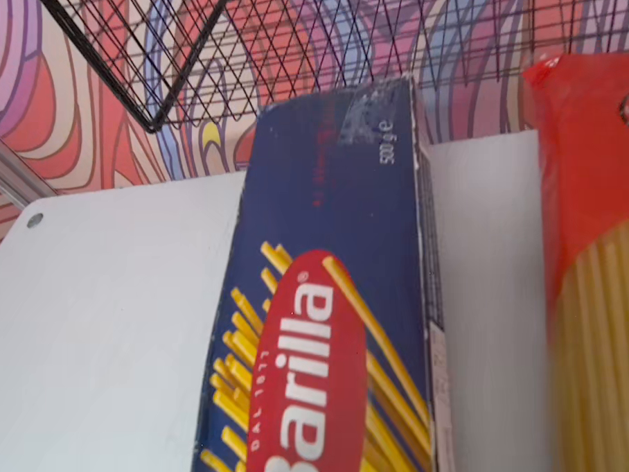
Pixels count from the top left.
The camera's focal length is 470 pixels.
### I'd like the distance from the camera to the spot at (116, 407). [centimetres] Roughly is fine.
It's roughly 19 cm from the lens.

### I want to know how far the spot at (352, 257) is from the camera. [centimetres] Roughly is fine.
It's roughly 15 cm from the lens.

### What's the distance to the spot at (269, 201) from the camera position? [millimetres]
Around 175 mm.

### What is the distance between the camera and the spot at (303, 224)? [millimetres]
Approximately 161 mm.

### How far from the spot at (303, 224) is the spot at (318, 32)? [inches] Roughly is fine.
About 12 in apart.

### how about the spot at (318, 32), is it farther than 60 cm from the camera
nope

